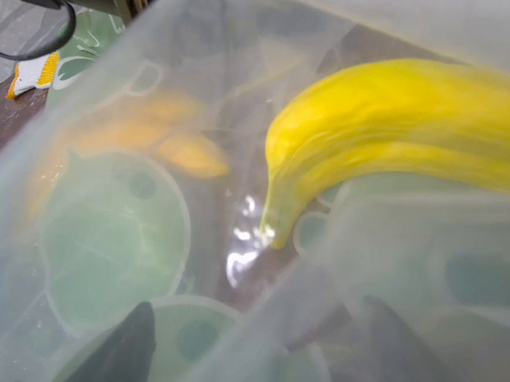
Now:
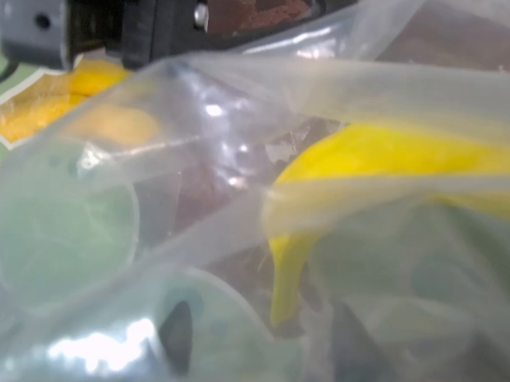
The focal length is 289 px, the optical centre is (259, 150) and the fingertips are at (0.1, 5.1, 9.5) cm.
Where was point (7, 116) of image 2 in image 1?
[85, 130]
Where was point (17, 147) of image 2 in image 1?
[88, 157]
